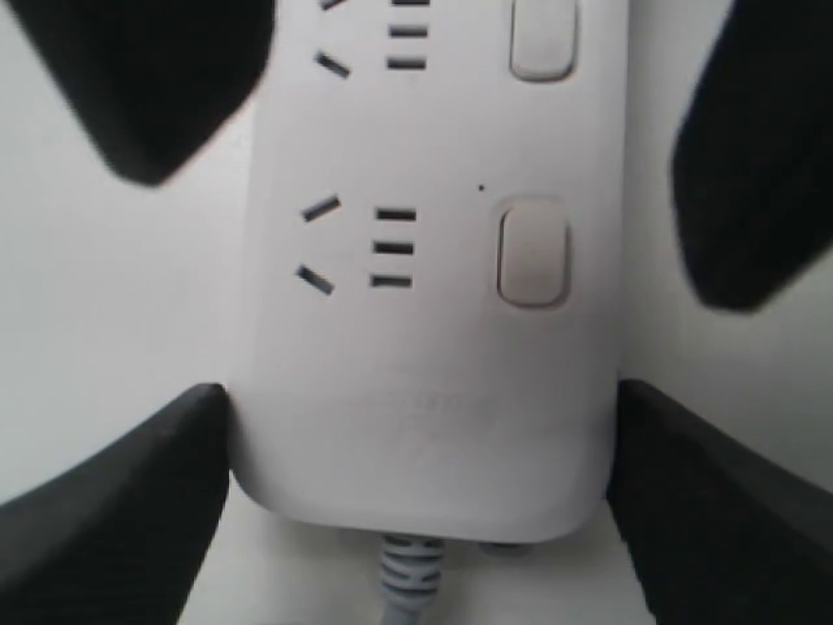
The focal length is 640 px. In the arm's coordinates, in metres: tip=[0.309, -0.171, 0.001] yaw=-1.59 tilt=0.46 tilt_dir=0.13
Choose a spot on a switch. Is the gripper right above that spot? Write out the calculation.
Switch: pixel (544, 26)
Going straight down, the gripper lands at: (422, 454)
Error right in the picture ≈ 0.023 m
Error up in the picture ≈ 0.080 m
Picture right, in the arm's axes = (cos(yaw), sin(yaw)) = (cos(-1.59), sin(-1.59)) = (-0.019, -1.000)
Picture up, in the arm's axes = (-sin(yaw), cos(yaw)) = (1.000, -0.019)
Move = error right · picture right + error up · picture up = 0.023 · (-0.019, -1.000) + 0.080 · (1.000, -0.019) = (0.080, -0.025) m
New position = tip + move = (0.309, -0.171) + (0.080, -0.025) = (0.389, -0.196) m
Length of the move = √(0.080² + (-0.025)²) = 0.084 m
Lined up (within 0.02 m)? 0.084 ≥ 0.02, so no
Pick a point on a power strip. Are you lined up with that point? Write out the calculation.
Power strip: pixel (423, 383)
Going straight down, the gripper lands at: (422, 454)
Error right in the picture ≈ 0.001 m
Error up in the picture ≈ 0.014 m
Picture right, in the arm's axes = (cos(yaw), sin(yaw)) = (cos(-1.59), sin(-1.59)) = (-0.019, -1.000)
Picture up, in the arm's axes = (-sin(yaw), cos(yaw)) = (1.000, -0.019)
Move = error right · picture right + error up · picture up = 0.001 · (-0.019, -1.000) + 0.014 · (1.000, -0.019) = (0.014, -0.001) m
New position = tip + move = (0.309, -0.171) + (0.014, -0.001) = (0.323, -0.172) m
Length of the move = √(0.014² + (-0.001)²) = 0.014 m
Lined up (within 0.02 m)? 0.014 < 0.02, so yes
